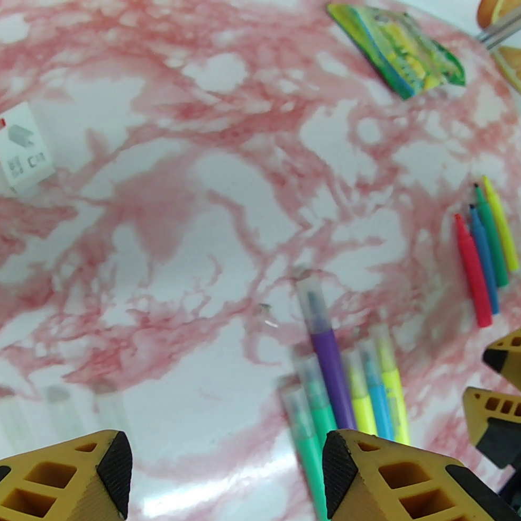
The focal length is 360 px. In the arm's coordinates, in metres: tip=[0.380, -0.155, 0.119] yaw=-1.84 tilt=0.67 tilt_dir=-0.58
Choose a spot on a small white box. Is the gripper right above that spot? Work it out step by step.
Small white box: pixel (21, 146)
Spot straight below the gripper: (160, 380)
Gap right in the image ≈ -0.093 m
Gap up in the image ≈ 0.134 m
Image right, in the arm's axes = (cos(yaw), sin(yaw)) = (cos(-1.84), sin(-1.84)) = (-0.266, -0.964)
Image up, in the arm's axes = (-sin(yaw), cos(yaw)) = (0.964, -0.266)
Move = gap right × image right + gap up × image up = -0.093 × (-0.266, -0.964) + 0.134 × (0.964, -0.266) = (0.154, 0.054) m
Goal = tip + move = (0.380, -0.155) + (0.154, 0.054) = (0.534, -0.101) m
Distance to move = √(0.154² + 0.054²) = 0.163 m
Lined up (within 0.02 m)? 0.163 ≥ 0.02, so no
